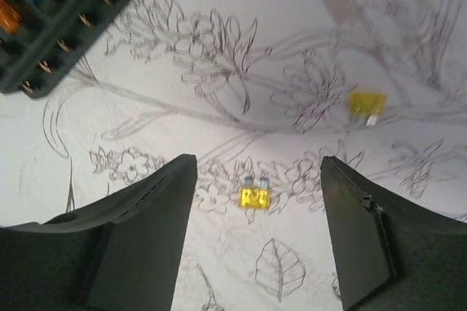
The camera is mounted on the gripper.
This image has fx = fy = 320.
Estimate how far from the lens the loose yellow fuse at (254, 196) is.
Somewhere near 0.196 m.
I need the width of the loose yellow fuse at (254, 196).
Best guess: 0.018 m.
